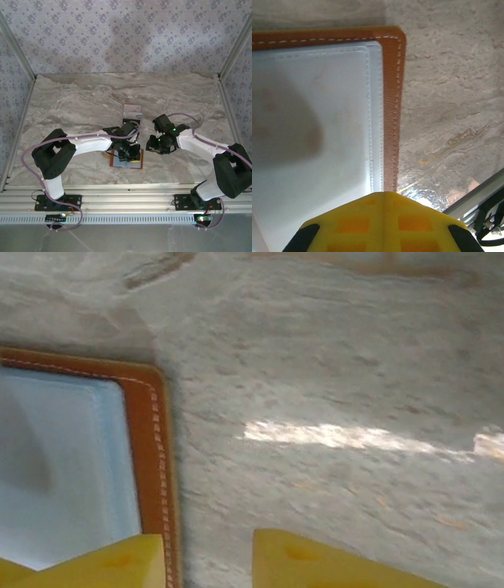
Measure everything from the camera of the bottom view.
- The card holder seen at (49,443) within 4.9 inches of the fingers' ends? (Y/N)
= Y
